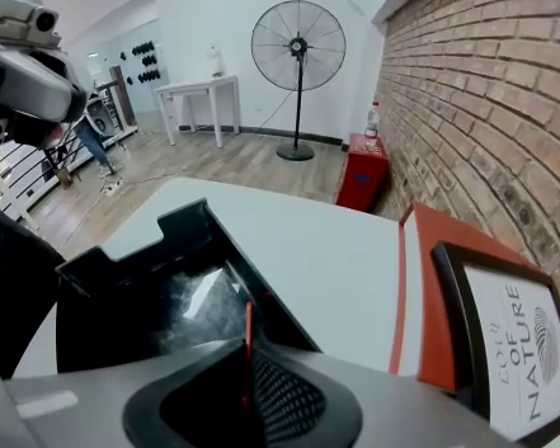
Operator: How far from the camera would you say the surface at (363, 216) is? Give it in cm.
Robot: Approximately 21.9 cm.
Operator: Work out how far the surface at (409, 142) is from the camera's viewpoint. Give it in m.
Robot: Approximately 0.867 m.
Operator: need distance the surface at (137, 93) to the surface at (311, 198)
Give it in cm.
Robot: Approximately 354.9 cm.
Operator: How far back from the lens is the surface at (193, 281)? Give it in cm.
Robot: Approximately 14.7 cm.
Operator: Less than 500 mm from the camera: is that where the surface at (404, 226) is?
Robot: Yes.
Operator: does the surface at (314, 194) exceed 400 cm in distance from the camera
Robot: No.
